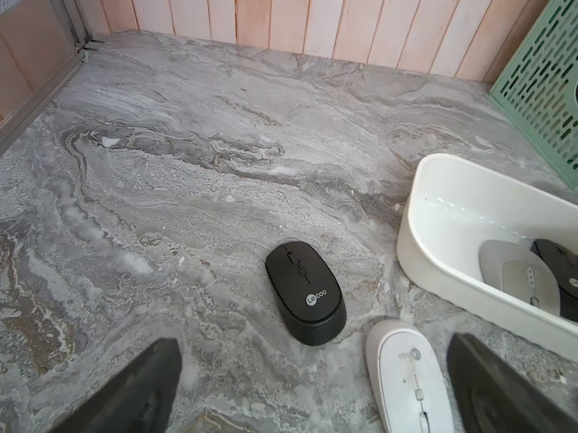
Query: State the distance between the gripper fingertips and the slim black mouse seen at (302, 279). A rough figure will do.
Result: About 7 inches.
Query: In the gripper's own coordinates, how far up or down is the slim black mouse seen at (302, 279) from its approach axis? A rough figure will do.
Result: Down by 4 inches.
